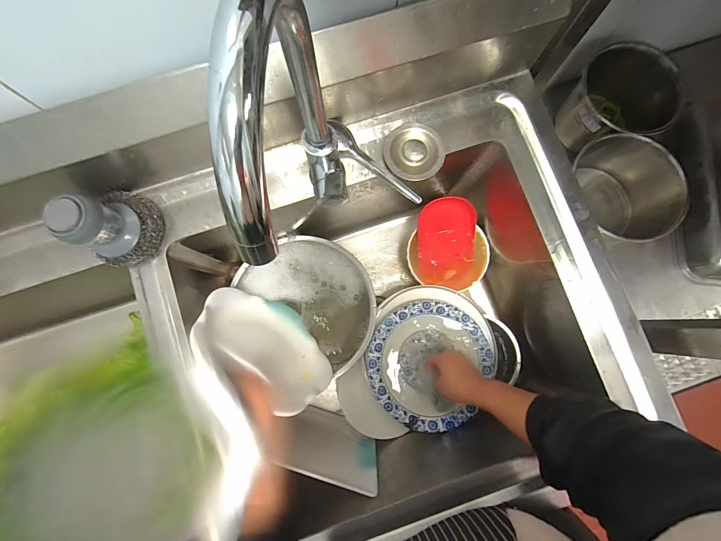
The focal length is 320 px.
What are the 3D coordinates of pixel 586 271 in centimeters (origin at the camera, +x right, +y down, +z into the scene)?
(30.4, 0.1, 43.2)

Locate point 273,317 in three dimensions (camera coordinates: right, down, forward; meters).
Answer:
(-0.149, 0.081, 0.550)

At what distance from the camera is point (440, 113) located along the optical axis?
1.523ft

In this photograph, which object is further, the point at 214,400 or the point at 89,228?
the point at 214,400

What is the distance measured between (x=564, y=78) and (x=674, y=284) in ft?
1.383

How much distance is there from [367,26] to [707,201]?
0.647 metres

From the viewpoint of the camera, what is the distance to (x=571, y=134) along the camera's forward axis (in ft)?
1.903

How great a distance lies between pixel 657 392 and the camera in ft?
1.358

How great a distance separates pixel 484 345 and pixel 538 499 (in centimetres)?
22.7

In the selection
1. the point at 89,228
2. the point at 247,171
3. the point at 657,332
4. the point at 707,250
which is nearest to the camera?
the point at 247,171

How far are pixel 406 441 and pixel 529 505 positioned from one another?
19.8 centimetres

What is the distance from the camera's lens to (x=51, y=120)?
313 mm

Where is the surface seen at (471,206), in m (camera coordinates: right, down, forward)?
(0.202, -0.117, 0.586)

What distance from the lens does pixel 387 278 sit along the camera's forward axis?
2.233 feet

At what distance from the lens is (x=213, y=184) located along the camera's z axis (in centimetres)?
44.4

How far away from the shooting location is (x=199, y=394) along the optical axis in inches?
16.01

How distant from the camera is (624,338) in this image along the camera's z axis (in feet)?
1.378

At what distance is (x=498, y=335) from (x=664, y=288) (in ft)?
0.946

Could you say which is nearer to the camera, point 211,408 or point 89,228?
point 89,228

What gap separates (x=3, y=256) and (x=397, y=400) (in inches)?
23.87

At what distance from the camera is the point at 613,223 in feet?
1.899

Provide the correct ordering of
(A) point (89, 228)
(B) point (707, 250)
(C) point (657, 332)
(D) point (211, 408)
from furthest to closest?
(B) point (707, 250) → (C) point (657, 332) → (D) point (211, 408) → (A) point (89, 228)

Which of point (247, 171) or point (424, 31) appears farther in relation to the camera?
point (424, 31)
